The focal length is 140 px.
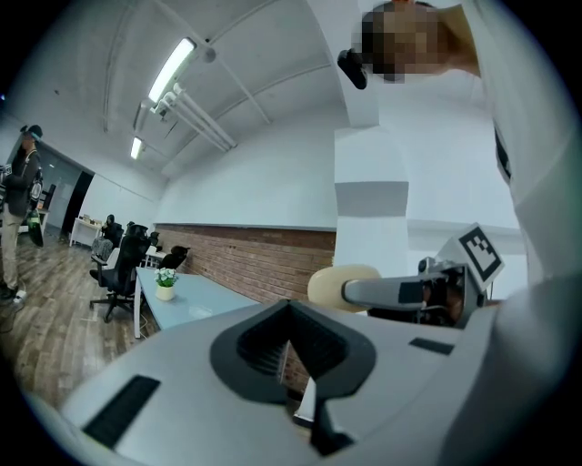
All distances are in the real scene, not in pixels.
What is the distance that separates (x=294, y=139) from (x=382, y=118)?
0.983m

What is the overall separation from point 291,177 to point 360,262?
90.6 cm

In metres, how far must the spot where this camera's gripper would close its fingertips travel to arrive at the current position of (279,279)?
1.048

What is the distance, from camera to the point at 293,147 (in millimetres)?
1319

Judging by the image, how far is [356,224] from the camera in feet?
2.573

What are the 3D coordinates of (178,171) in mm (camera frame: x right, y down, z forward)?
(-3387, -1857, 3284)

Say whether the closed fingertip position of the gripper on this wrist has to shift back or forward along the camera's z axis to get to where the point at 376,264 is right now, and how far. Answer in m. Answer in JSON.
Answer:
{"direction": "forward", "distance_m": 0.559}

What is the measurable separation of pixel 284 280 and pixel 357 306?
100.2 cm

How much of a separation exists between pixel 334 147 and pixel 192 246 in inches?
91.61

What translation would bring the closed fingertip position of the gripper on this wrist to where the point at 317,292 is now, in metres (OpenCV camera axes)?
(0.025, 0.019, 0.045)

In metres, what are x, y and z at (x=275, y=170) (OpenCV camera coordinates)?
(-0.153, -0.632, 1.321)

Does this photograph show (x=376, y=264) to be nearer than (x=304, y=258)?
Yes

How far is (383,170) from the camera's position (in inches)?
25.07

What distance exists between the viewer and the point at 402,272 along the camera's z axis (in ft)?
1.939

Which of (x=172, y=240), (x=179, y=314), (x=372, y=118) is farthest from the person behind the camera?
(x=172, y=240)

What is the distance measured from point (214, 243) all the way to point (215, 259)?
0.226 m

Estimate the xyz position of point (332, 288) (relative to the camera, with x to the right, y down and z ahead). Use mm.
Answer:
(50, 67, 152)

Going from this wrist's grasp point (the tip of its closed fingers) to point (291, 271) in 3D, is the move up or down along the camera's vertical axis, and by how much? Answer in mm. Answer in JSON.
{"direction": "down", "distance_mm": 263}

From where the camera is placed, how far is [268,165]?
4.575 feet

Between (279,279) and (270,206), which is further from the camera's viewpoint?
(270,206)

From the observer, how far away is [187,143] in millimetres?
2243

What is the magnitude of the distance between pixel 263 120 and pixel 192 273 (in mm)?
2540

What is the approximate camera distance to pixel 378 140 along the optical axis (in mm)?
698

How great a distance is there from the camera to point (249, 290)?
3.907ft

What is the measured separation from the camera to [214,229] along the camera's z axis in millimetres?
1723

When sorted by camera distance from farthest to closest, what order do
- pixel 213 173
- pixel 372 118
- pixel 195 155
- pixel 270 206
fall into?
pixel 195 155
pixel 213 173
pixel 270 206
pixel 372 118

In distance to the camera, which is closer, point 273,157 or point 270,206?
point 270,206
